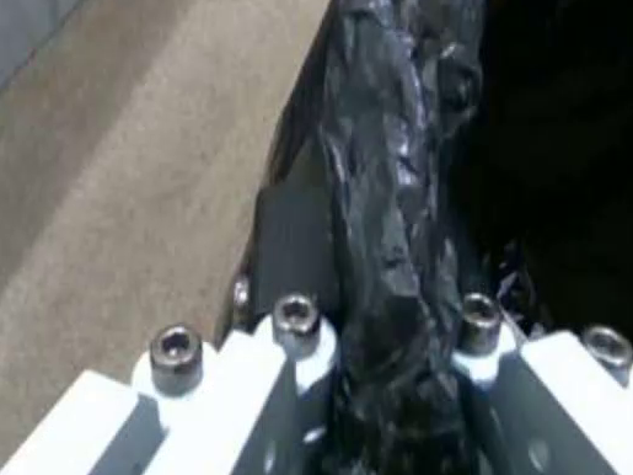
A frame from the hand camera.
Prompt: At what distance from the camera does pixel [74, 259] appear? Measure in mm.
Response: 489 mm.

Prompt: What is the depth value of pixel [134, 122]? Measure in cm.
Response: 54.4 cm from the camera.

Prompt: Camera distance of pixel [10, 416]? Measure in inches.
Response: The depth is 17.3 in.

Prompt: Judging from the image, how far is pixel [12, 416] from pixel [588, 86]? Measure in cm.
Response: 41.4 cm or so.

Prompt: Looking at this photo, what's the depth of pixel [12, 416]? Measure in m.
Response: It's roughly 0.439 m from the lens.

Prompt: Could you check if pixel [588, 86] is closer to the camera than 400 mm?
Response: yes

